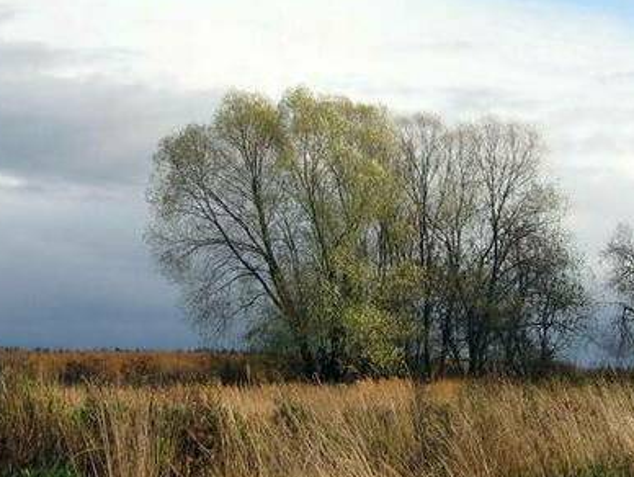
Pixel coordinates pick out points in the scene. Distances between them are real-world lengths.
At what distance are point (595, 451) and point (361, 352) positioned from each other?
34229 millimetres

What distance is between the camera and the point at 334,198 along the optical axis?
44789mm

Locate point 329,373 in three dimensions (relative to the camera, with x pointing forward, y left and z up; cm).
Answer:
(4390, -50, -521)

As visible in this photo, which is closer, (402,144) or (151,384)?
(151,384)

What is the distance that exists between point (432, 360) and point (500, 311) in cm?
385

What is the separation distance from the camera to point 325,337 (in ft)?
142

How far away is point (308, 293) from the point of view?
4357 centimetres

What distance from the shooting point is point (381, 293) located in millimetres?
44704

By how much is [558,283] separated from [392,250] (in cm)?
742

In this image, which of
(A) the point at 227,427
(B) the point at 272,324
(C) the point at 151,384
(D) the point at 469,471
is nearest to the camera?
(D) the point at 469,471

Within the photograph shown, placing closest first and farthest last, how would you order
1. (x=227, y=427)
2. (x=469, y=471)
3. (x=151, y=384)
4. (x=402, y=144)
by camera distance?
(x=469, y=471), (x=227, y=427), (x=151, y=384), (x=402, y=144)

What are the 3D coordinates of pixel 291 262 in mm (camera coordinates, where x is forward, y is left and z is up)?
(44424, 980, -925)

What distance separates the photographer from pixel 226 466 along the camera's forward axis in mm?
8693

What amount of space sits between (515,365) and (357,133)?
41.8 ft

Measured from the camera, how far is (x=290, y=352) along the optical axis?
1718 inches

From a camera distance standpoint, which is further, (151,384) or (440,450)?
(151,384)

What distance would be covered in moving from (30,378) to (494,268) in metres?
41.5

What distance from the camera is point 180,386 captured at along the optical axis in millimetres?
11646

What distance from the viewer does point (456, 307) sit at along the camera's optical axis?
50604mm

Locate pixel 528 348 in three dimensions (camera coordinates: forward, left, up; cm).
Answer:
(4873, -925, -483)

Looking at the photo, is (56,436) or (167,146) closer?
(56,436)

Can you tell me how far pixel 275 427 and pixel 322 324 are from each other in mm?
32839

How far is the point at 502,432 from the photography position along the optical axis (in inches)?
360
